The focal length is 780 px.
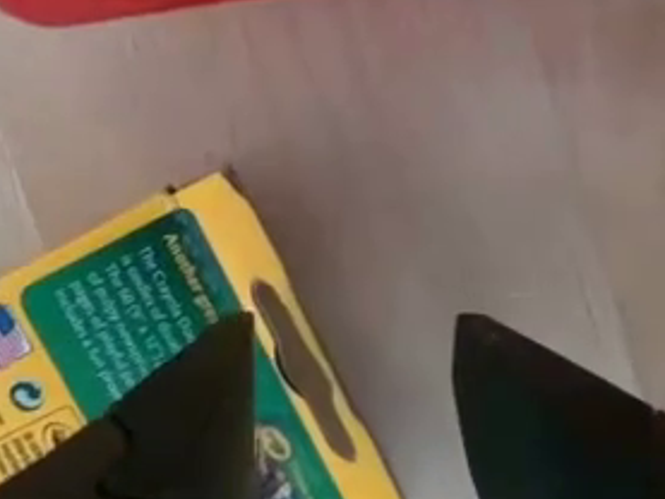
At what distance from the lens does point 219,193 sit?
0.128 metres

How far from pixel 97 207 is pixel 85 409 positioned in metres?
0.035

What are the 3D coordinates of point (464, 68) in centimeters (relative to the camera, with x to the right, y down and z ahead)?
(2.3, -3.1, 13.4)

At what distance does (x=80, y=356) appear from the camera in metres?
0.131

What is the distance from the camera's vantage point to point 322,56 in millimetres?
133

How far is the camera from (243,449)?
8.9 centimetres

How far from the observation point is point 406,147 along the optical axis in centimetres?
13.6

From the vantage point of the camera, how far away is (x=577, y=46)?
0.134m

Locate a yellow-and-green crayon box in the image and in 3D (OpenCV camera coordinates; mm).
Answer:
(46, 385), at (-49, 23, 131)

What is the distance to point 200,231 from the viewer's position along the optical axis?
0.419ft

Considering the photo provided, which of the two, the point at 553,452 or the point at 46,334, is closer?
the point at 553,452

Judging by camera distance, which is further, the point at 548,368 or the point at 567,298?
the point at 567,298

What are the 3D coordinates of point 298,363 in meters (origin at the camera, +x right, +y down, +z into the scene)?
(-0.006, 0.019, 0.135)

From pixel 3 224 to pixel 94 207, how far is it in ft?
0.056

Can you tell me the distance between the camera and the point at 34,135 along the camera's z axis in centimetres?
13.5

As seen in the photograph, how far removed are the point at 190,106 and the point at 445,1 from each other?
4.7cm

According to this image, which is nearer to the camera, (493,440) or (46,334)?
(493,440)

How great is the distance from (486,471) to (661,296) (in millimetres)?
63
